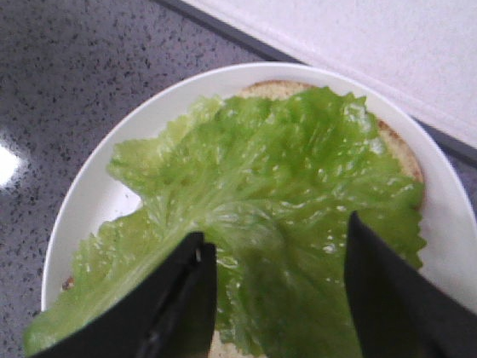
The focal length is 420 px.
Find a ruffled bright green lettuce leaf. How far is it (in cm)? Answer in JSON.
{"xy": [267, 176], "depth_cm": 16.8}
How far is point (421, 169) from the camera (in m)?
0.179
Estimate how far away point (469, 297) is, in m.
0.163
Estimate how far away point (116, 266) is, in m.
0.155
